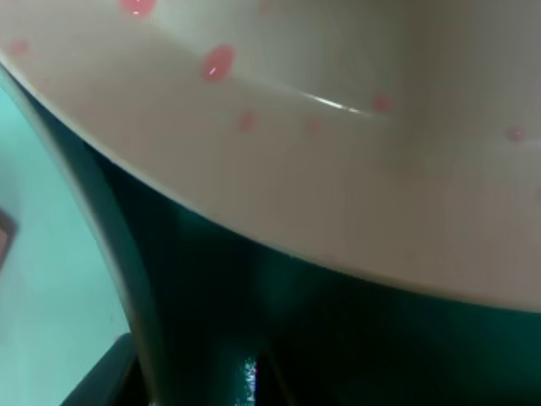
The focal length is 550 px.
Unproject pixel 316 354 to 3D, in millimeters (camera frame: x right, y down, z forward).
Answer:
(8, 26, 99)

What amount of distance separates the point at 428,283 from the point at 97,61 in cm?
5.6

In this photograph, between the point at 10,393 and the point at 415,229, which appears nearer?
the point at 415,229

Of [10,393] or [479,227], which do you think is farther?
[10,393]

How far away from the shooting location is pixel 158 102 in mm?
82

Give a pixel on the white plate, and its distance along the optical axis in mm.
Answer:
[425,65], 81 mm

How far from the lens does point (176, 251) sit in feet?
0.33

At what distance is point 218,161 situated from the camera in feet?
0.26

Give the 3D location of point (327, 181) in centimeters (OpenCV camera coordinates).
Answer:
(0.8, -0.3, 8.1)

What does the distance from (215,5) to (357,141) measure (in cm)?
3.1

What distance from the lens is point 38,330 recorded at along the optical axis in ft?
0.35

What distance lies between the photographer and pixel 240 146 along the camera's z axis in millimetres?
81

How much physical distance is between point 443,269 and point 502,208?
0.043ft

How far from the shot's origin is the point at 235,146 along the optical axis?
8.1 cm

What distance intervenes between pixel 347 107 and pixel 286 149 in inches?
0.48

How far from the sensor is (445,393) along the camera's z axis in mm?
96

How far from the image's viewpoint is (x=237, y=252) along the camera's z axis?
0.322 feet
